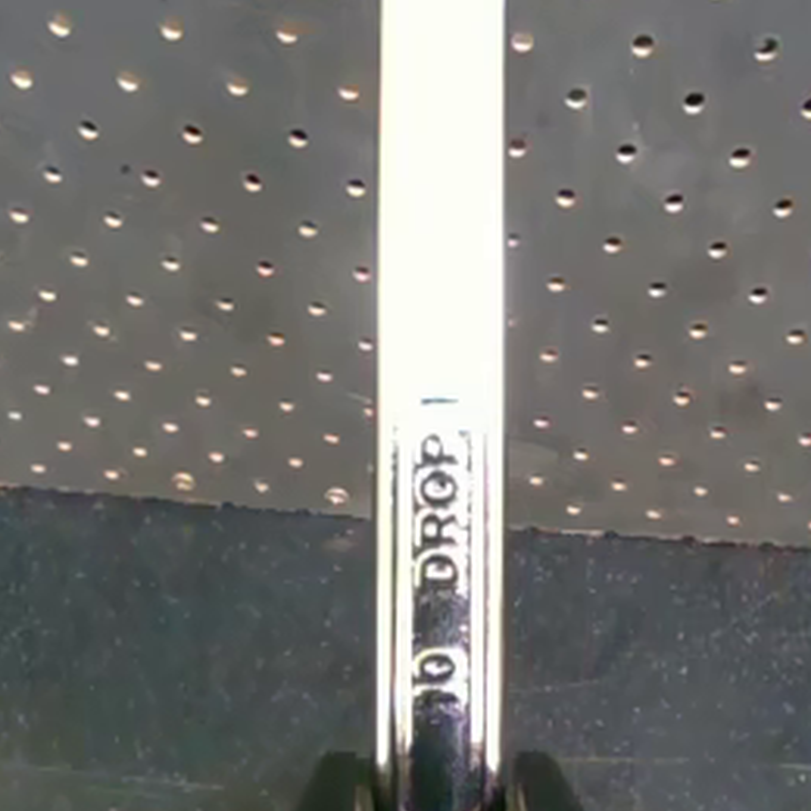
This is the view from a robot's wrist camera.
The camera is 28.9 cm above the tabletop.
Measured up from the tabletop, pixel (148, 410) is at 4.5 cm.
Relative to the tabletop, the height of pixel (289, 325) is 8.4 cm.
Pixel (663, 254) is 11.5 cm above the tabletop.
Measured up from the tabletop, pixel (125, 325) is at 8.1 cm.
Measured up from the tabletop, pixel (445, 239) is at 23.5 cm.
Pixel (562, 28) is 17.3 cm above the tabletop.
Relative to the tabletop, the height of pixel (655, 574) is 0.0 cm.
